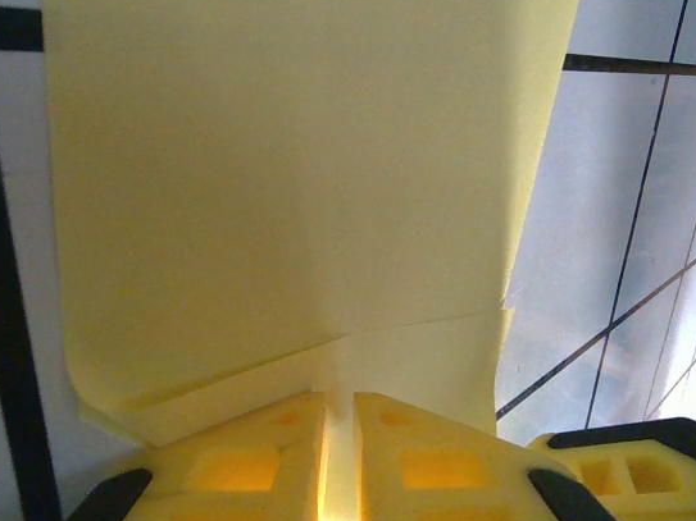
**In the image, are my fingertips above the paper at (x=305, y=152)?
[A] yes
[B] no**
[B]

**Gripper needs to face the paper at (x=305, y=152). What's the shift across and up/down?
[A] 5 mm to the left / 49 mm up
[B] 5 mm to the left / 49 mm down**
[A]

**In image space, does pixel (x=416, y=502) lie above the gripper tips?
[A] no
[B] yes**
[A]

